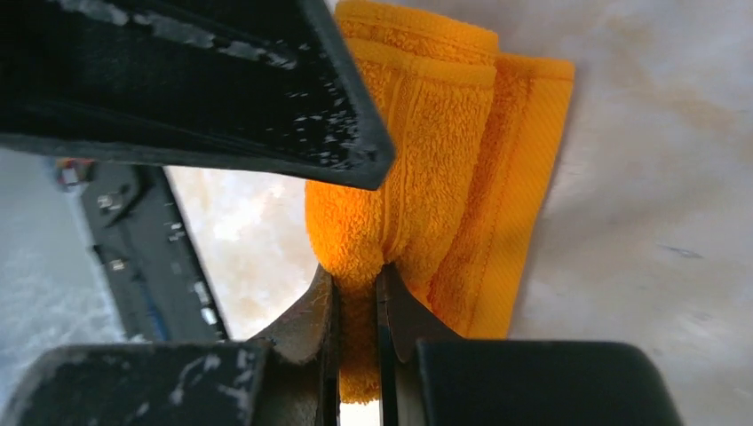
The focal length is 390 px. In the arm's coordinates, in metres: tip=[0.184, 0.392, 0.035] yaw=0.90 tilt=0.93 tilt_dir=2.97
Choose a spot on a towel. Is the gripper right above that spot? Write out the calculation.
Towel: at (471, 101)
Spot straight below the gripper: (394, 258)
Error right in the image ≈ 0.042 m
Error up in the image ≈ 0.058 m
Image right, in the arm's axes = (cos(yaw), sin(yaw)) = (cos(0.90), sin(0.90)) = (0.622, 0.783)
Image up, in the arm's axes = (-sin(yaw), cos(yaw)) = (-0.783, 0.622)
Move = error right × image right + error up × image up = 0.042 × (0.622, 0.783) + 0.058 × (-0.783, 0.622) = (-0.019, 0.069) m
Goal = tip + move = (0.184, 0.392) + (-0.019, 0.069) = (0.165, 0.461) m
Length of the move = √((-0.019)² + 0.069²) = 0.072 m
Lined up (within 0.02 m)? 0.072 ≥ 0.02, so no
